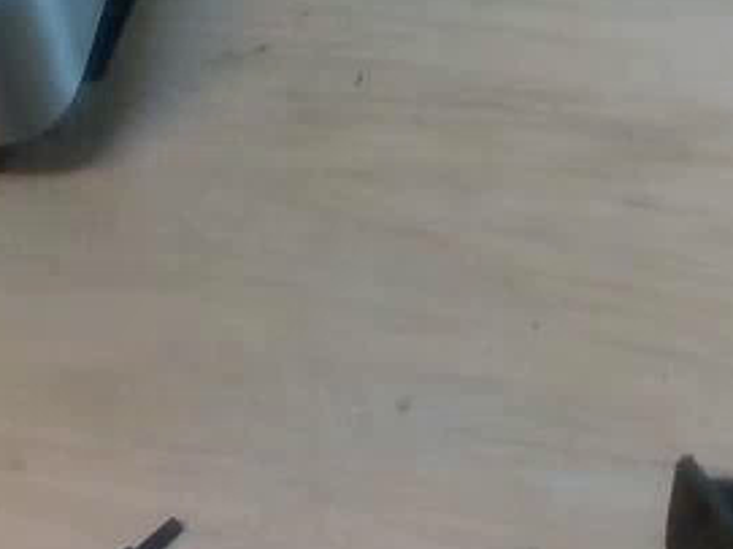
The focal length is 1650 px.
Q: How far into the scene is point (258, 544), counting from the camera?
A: 30.5 centimetres.
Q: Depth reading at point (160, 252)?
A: 34.5 centimetres.
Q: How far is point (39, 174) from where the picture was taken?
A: 36.2 centimetres.
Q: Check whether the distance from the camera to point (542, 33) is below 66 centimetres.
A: Yes.
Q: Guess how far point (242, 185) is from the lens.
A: 35.1 centimetres.
